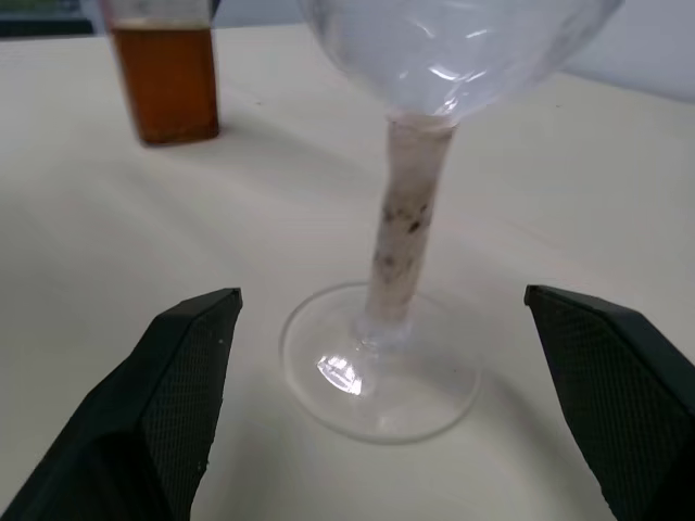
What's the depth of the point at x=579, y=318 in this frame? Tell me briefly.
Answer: The distance from the camera to the point at x=579, y=318 is 0.080 m.
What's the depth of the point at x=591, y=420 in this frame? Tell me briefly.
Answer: The distance from the camera to the point at x=591, y=420 is 0.076 m.
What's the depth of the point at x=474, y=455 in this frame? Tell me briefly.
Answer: The distance from the camera to the point at x=474, y=455 is 0.117 m.
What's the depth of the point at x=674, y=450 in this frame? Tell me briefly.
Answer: The distance from the camera to the point at x=674, y=450 is 0.058 m.
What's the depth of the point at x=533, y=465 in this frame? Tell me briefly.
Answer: The distance from the camera to the point at x=533, y=465 is 0.114 m.
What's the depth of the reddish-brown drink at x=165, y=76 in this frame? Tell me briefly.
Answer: The distance from the camera to the reddish-brown drink at x=165, y=76 is 0.266 m.
